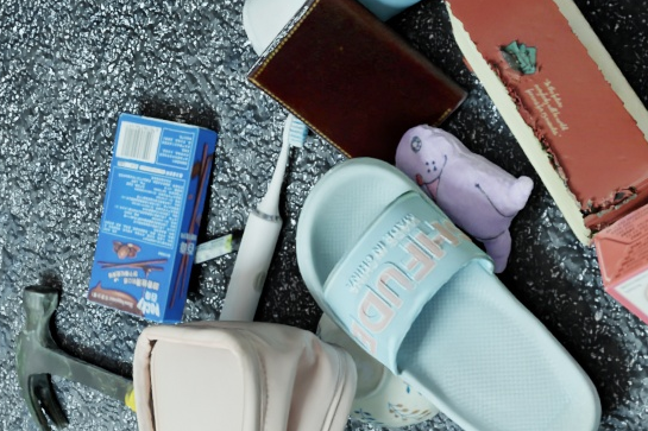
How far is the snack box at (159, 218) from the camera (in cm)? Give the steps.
Edge pixels: (168, 120), (132, 314)
Actual size ~ 15.9 cm
Size in the image = sqrt((168 - 132)**2 + (314 - 120)**2) = 197 px
Focal length ~ 1090 px
Distance = focal length * actual size / size in the image = 1090 * 15.9 / 197 = 88.0 cm
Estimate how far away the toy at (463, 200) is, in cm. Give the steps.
Edge pixels: (402, 136), (510, 252)
Actual size ~ 10.7 cm
Size in the image = sqrt((510 - 402)**2 + (252 - 136)**2) = 158 px
Distance = focal length * actual size / size in the image = 1090 * 10.7 / 158 = 73.8 cm
